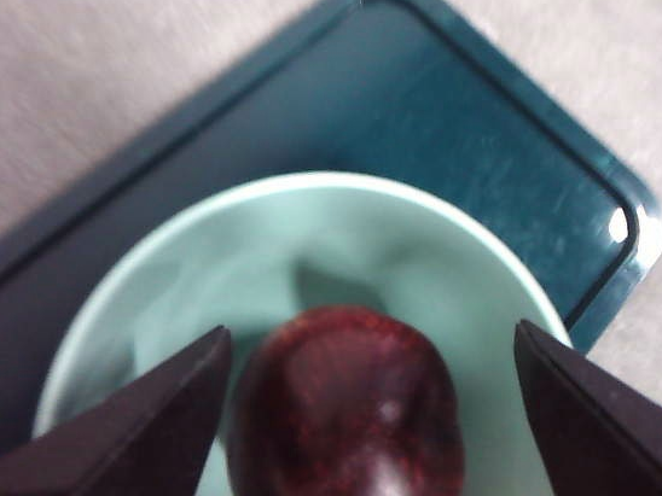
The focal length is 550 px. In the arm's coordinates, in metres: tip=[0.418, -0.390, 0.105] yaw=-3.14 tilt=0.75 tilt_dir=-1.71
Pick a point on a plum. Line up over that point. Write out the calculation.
Plum: at (348, 406)
Where the gripper would land: (376, 342)
Error right in the image ≈ -0.007 m
Error up in the image ≈ -0.014 m
Image right, in the arm's axes = (cos(yaw), sin(yaw)) = (cos(-3.14), sin(-3.14)) = (-1.000, -0.002)
Image up, in the arm's axes = (-sin(yaw), cos(yaw)) = (0.002, -1.000)
Move = error right · image right + error up · image up = -0.007 · (-1.000, -0.002) + (-0.014) · (0.002, -1.000) = (0.007, 0.014) m
Target = tip + move = (0.418, -0.390) + (0.007, 0.014) = (0.425, -0.376) m
Length of the move = √(0.007² + 0.014²) = 0.016 m
Lined up to begin with (within 0.02 m)? 0.016 < 0.02, so yes
